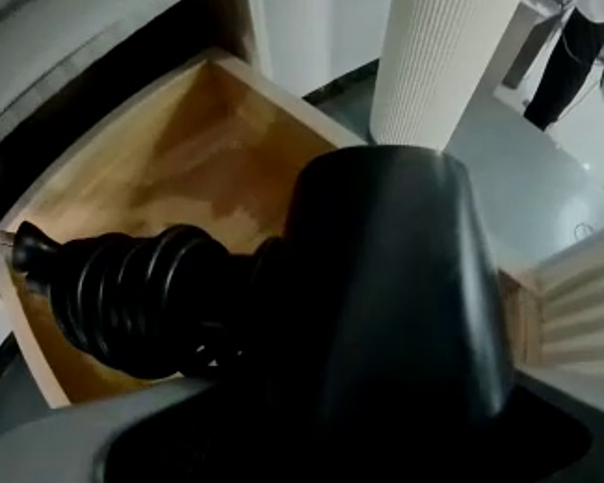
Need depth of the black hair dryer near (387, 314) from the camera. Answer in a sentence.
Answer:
Seen from the camera, the black hair dryer near (387, 314) lies at a depth of 84 mm.
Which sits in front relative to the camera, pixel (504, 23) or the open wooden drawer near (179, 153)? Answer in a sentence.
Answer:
Pixel (504, 23) and the open wooden drawer near (179, 153) differ in depth, and the closer of them is the open wooden drawer near (179, 153).
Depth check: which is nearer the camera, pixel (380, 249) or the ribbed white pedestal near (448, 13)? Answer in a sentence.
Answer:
Between pixel (380, 249) and the ribbed white pedestal near (448, 13), the one that comes first in depth is pixel (380, 249).
